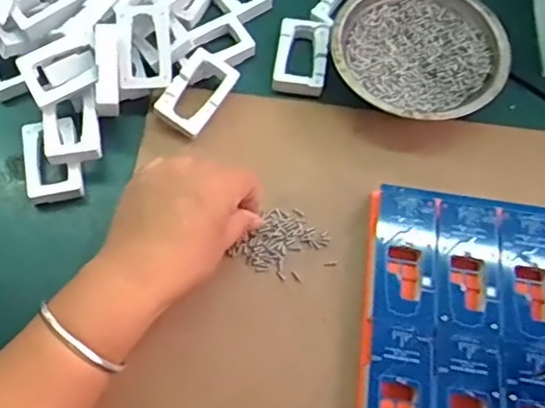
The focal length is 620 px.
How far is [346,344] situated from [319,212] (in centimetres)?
9.4

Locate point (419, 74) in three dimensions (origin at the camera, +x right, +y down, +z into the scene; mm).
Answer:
(109, -99, 487)

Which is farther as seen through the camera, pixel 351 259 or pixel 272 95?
pixel 272 95

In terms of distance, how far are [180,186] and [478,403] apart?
0.223m

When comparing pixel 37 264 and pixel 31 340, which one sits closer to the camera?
pixel 31 340

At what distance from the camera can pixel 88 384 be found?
33.7 centimetres

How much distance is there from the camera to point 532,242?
43.9 centimetres

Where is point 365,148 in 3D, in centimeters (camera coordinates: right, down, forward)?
(6.8, -4.3, 48.3)

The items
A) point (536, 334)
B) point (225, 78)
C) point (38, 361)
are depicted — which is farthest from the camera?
point (225, 78)

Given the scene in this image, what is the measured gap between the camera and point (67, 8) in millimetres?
462

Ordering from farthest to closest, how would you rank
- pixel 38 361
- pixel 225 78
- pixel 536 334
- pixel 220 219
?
pixel 225 78
pixel 536 334
pixel 220 219
pixel 38 361

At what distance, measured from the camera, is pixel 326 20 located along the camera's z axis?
1.666 ft

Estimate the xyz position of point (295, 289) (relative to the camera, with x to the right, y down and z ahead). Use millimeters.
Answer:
(14, 59, 440)

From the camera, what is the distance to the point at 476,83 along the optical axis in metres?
0.477

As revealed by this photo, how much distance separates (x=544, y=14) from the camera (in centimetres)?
51.6

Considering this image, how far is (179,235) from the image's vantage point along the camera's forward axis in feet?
1.198

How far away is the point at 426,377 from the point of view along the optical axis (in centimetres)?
40.6

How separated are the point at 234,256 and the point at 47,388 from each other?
0.540 feet

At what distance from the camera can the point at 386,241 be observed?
1.456ft

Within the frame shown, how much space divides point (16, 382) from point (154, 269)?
9.4 cm

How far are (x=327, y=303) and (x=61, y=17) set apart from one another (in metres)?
0.293

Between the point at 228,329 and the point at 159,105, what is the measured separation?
17.5 centimetres

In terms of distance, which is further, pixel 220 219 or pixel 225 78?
pixel 225 78
